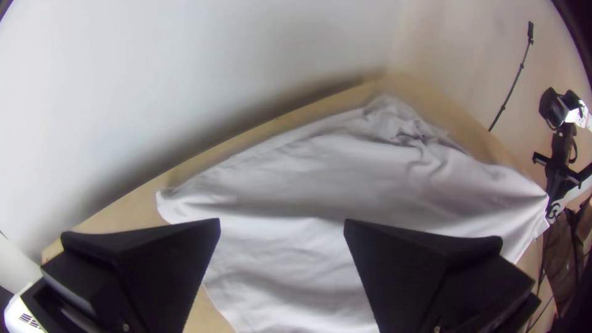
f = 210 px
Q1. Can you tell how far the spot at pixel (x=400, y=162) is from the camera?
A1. About 35.1cm

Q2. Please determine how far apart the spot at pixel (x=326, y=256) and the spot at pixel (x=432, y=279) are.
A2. About 21.5cm

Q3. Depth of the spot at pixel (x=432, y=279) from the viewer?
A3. About 4.4cm

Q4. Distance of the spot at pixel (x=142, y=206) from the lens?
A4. About 28.0cm

